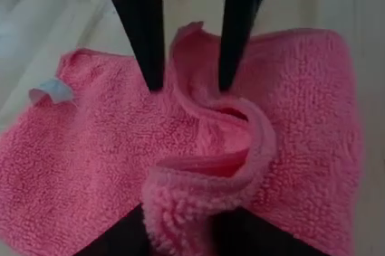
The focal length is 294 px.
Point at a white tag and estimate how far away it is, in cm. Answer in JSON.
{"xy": [50, 90], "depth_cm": 18.7}
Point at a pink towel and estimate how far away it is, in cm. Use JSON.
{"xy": [100, 172], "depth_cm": 16.0}
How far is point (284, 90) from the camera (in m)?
0.14
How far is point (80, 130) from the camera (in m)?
0.18
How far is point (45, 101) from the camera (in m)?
0.19
